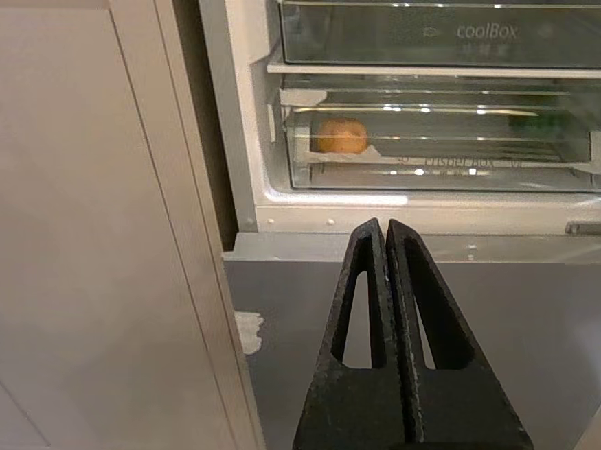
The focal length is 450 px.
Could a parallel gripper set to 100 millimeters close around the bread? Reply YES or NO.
YES
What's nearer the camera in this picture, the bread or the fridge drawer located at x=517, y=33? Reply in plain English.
The closer one is the fridge drawer.
